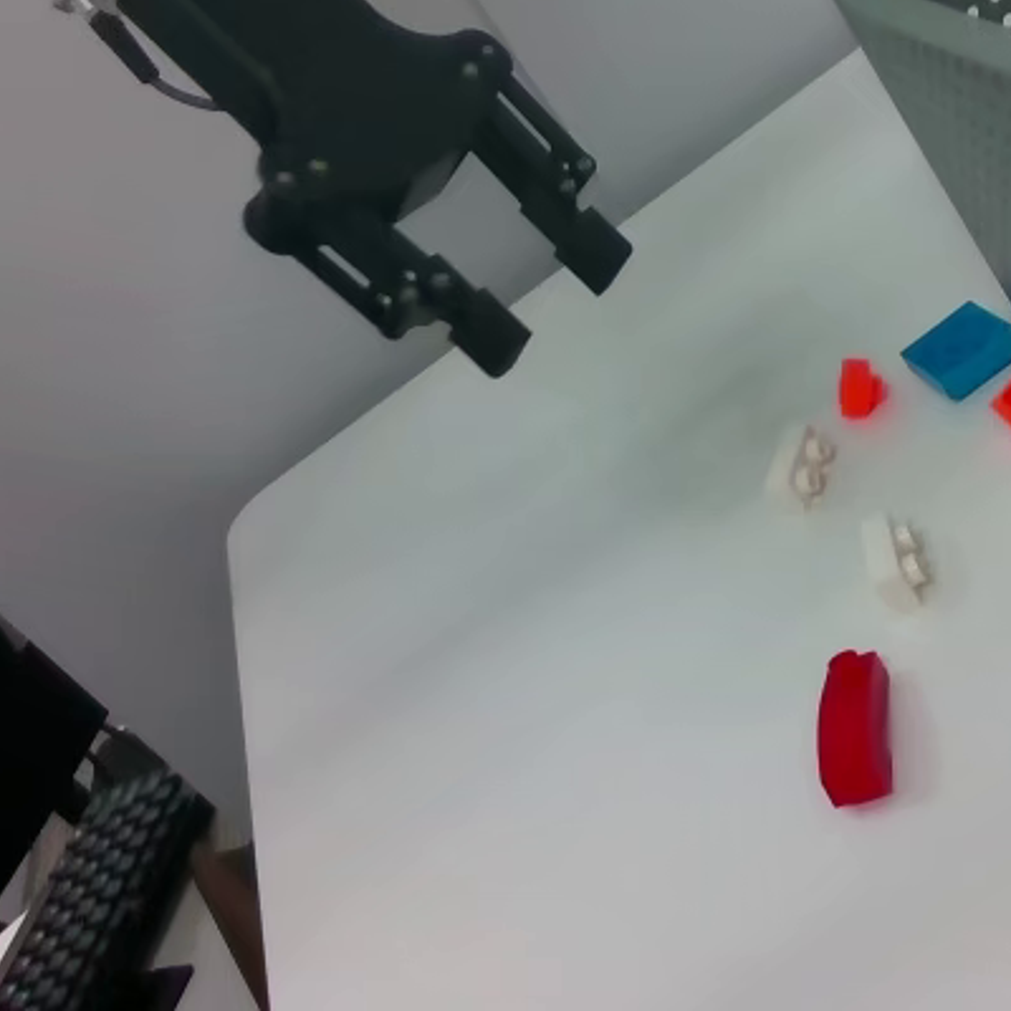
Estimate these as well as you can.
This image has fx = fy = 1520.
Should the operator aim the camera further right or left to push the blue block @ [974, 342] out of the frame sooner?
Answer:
Left.
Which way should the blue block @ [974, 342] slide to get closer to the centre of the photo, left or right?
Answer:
Left.
